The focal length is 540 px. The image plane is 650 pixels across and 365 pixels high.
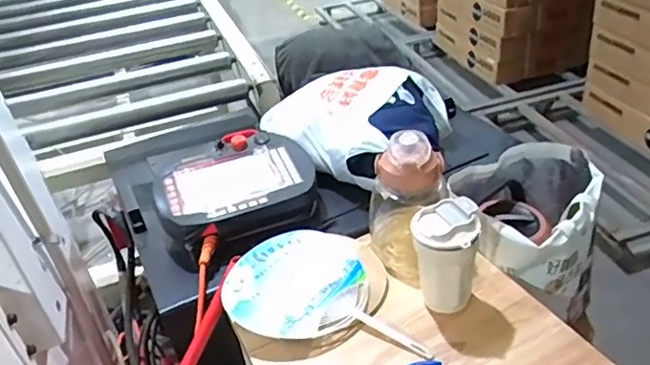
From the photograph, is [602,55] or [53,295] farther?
[602,55]

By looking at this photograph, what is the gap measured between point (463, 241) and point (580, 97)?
174.6 cm

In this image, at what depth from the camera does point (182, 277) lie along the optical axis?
3.084 ft

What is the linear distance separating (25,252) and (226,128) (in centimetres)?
60.0

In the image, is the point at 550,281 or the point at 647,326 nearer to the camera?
the point at 550,281

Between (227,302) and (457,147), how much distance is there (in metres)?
0.586

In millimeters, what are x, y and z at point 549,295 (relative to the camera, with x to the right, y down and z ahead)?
(365, 185, 883)

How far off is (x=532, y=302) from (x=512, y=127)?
1692 mm

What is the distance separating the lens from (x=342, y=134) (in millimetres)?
996

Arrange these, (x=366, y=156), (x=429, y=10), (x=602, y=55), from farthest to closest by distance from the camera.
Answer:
(x=429, y=10) > (x=602, y=55) > (x=366, y=156)

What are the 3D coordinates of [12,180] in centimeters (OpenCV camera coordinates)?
(-44.0, -0.3, 76.5)

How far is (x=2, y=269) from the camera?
0.715 meters

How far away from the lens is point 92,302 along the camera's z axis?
1.289 metres

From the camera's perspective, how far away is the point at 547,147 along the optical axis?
3.315ft

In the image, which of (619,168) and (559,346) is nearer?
(559,346)

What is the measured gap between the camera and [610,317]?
1.531m

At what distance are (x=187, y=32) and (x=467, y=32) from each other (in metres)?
1.304

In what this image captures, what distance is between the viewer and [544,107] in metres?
2.179

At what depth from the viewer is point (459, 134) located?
1.159m

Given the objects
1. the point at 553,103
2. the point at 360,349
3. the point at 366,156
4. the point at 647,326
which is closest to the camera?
the point at 360,349

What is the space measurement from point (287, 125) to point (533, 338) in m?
0.613

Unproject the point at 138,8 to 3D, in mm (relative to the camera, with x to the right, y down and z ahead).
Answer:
(-707, -660, 2050)

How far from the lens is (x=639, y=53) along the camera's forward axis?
78.63 inches
